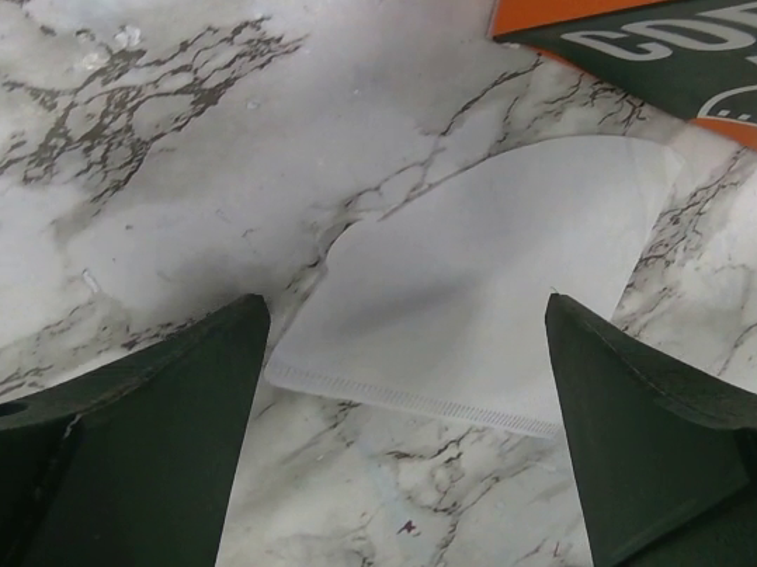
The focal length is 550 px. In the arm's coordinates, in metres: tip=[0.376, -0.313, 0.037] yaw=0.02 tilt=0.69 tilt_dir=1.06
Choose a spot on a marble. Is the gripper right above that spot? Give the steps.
Marble: pixel (222, 79)
Spot straight below the gripper: (384, 283)
Gap right in the image ≈ -0.040 m
Gap up in the image ≈ 0.059 m
Image right, in the arm's axes = (cos(yaw), sin(yaw)) = (cos(0.02), sin(0.02)) = (1.000, 0.020)
Image up, in the arm's axes = (-sin(yaw), cos(yaw)) = (-0.020, 1.000)
Move = gap right × image right + gap up × image up = -0.040 × (1.000, 0.020) + 0.059 × (-0.020, 1.000) = (-0.041, 0.058) m
Target = tip + move = (0.376, -0.313) + (-0.041, 0.058) = (0.335, -0.255) m
Distance to move = √((-0.041)² + 0.058²) = 0.071 m
Lined up (within 0.02 m)? 0.071 ≥ 0.02, so no
